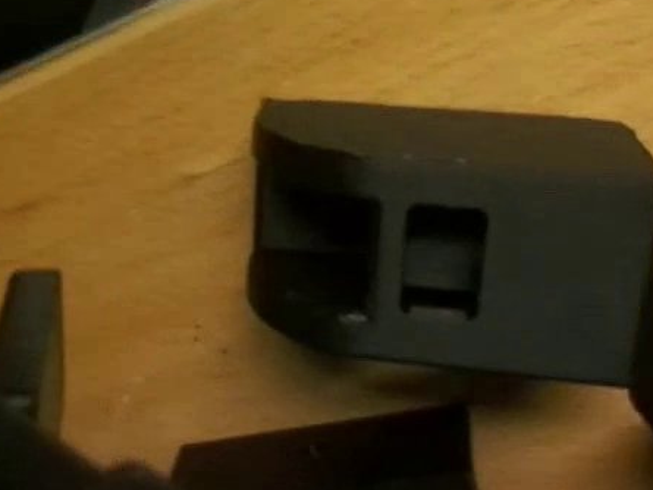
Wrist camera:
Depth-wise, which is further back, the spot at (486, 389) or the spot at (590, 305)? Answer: The spot at (486, 389).
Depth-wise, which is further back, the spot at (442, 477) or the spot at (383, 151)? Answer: The spot at (442, 477).
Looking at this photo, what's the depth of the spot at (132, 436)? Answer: 29.8 centimeters.
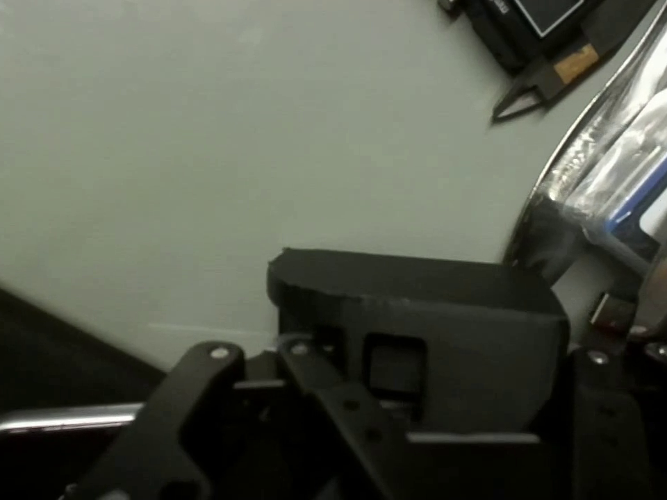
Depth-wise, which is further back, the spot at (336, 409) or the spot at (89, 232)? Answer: The spot at (89, 232).
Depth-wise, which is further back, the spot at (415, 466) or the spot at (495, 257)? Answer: The spot at (495, 257).
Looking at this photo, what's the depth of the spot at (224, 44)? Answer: 15.9 centimeters.
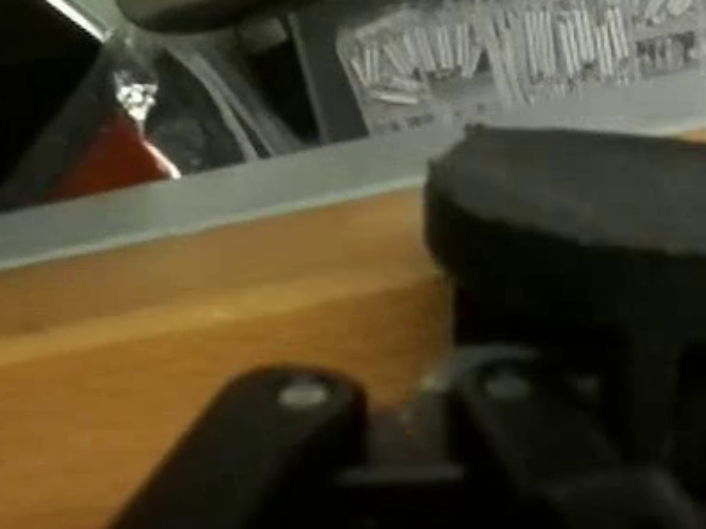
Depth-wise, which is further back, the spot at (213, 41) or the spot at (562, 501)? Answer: The spot at (213, 41).
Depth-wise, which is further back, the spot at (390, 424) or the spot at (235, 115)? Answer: The spot at (235, 115).
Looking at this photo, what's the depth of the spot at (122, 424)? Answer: 21.5 centimeters.
